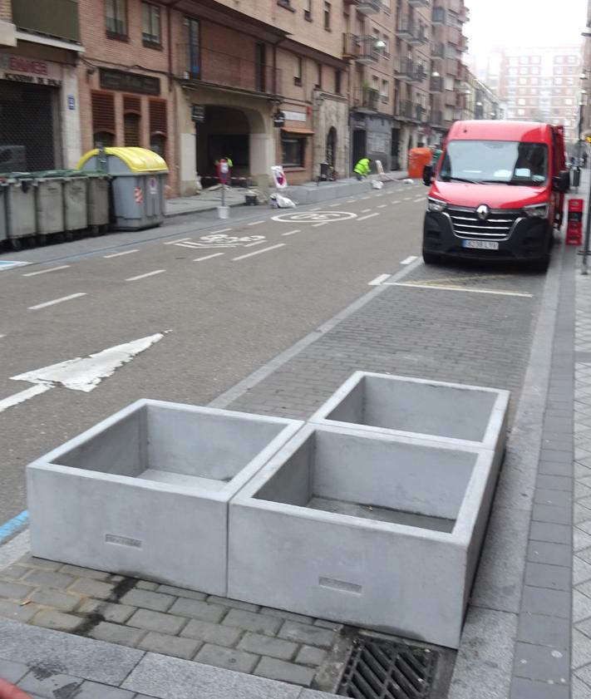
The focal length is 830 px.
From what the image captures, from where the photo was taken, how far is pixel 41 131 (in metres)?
23.5

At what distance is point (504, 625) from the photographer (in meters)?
3.52

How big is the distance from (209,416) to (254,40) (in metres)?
34.8

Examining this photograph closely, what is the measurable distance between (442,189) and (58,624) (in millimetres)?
11759

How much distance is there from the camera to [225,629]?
3.52m

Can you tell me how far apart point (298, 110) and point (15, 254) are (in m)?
29.1

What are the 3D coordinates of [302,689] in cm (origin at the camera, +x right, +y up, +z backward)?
(2, -125, -307)

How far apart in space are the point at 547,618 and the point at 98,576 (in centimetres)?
203

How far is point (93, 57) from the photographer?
82.1ft

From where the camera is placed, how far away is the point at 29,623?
138 inches

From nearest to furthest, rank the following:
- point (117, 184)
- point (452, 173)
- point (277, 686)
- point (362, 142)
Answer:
point (277, 686) → point (452, 173) → point (117, 184) → point (362, 142)

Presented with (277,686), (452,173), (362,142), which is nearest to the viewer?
(277,686)

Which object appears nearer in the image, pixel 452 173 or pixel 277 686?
pixel 277 686

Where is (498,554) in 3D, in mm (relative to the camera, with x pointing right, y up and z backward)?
(1002, -1015, -4125)

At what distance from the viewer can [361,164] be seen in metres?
42.7

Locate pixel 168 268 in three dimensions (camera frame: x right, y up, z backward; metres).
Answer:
(-2.17, 1.39, -14.22)

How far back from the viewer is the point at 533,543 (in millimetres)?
4230

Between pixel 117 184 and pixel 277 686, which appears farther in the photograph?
pixel 117 184

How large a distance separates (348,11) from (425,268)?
3906cm

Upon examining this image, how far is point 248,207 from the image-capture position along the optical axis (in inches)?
1113

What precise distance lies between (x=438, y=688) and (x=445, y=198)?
1147 centimetres

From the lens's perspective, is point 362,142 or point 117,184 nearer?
point 117,184

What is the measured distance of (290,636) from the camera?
348 centimetres
